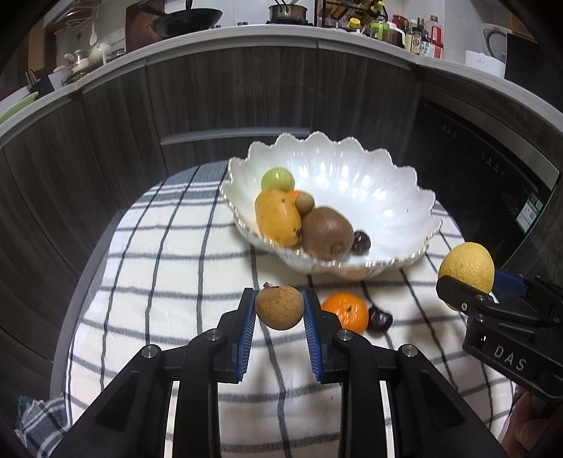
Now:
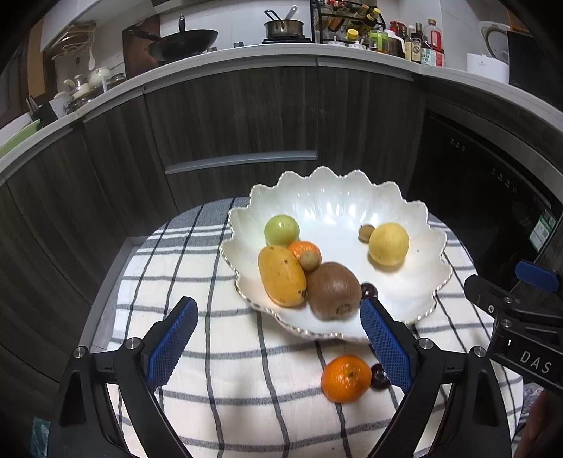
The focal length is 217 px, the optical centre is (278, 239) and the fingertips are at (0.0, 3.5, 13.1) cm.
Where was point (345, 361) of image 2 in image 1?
[342, 297]
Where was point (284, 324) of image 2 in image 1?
[282, 253]
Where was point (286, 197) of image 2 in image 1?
[282, 156]
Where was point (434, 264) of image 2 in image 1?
[423, 220]
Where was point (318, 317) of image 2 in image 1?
[312, 255]
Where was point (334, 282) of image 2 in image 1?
[328, 221]
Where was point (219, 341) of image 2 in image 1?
[212, 282]
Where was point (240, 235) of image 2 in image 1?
[238, 183]
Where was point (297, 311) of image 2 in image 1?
[291, 250]
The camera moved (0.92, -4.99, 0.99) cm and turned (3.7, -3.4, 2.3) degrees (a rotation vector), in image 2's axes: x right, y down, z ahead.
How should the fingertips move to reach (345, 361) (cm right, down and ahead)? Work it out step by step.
In image 1: (342, 297)
Lens distortion: too large to triangulate
Estimated depth ≈ 16.6 cm
Right of the camera ≈ 6.0 cm
Down from the camera ≈ 11.0 cm
From the fingertips = (right, down, depth) - fingertips = (6.0, 11.0, 16.6) - (0.0, 3.5, 13.1) = (6.0, 7.5, 3.5) cm
Between the fingers? no
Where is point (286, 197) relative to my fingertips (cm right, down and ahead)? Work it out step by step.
In image 1: (282, 156)
Lens distortion: too large to triangulate
Estimated depth ≈ 34.0 cm
Right of the camera = (x - centre x) · depth / focal length = (286 - 278) · 34.0 / 217 = 1.3 cm
Down from the camera = (y - centre y) · depth / focal length = (197 - 239) · 34.0 / 217 = -6.6 cm
From the fingertips = (right, down, depth) - fingertips = (1.3, -6.6, 34.0) - (0.0, 3.5, 13.1) = (1.3, -10.1, 20.9) cm
Between the fingers? no
